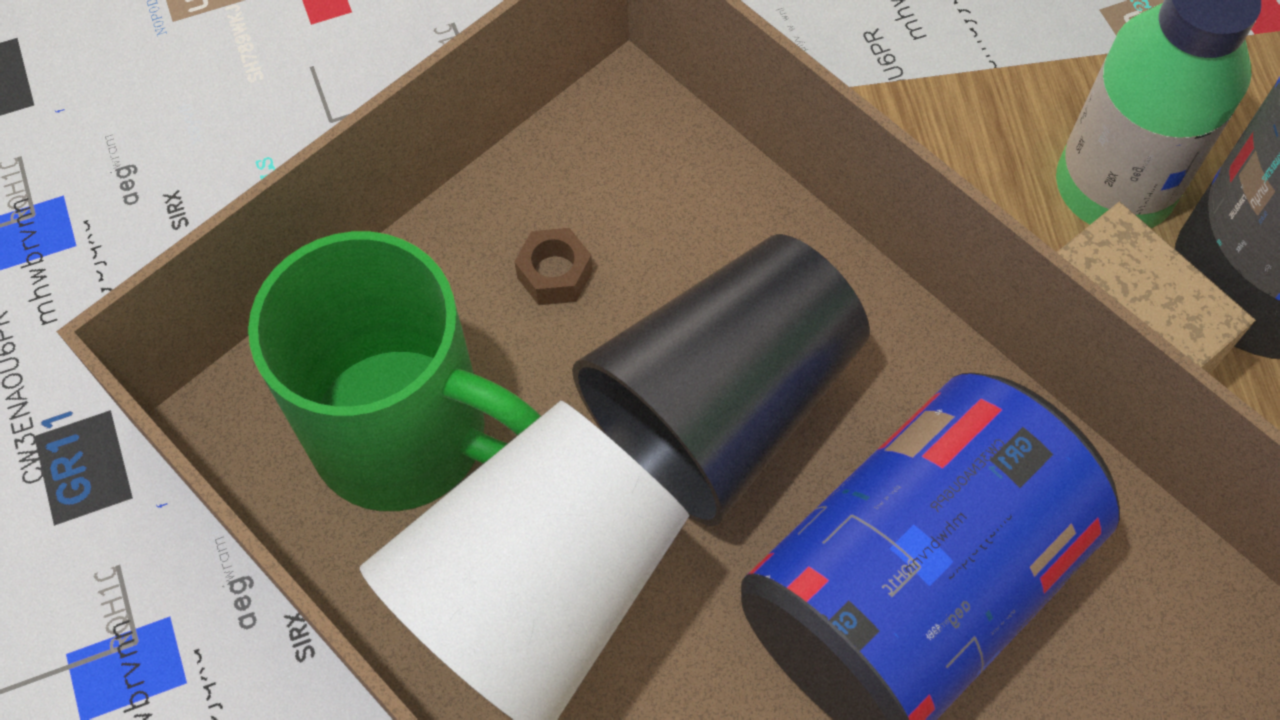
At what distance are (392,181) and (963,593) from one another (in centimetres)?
26.5

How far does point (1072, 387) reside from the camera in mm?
528

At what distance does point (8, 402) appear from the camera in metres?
0.547

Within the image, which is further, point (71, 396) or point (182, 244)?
point (71, 396)

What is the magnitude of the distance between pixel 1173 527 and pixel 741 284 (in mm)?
182

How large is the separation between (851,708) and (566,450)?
125mm

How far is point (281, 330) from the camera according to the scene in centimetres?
48.3

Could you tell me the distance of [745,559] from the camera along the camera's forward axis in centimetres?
51.6

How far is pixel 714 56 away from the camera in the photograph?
0.568m

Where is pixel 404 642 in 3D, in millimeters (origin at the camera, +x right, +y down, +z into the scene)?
(-82, 98, 504)

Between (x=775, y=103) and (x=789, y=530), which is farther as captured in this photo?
(x=775, y=103)

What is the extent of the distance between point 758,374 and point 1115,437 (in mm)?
147

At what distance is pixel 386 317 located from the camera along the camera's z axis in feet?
1.712

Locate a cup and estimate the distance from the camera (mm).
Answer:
[530, 563], 416 mm

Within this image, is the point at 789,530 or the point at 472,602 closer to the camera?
the point at 472,602

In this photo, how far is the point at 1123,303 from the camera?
1.668 ft

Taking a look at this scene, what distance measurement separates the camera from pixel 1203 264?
54.2 centimetres

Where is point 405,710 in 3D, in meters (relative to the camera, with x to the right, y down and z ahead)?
(-0.068, 0.102, 0.422)
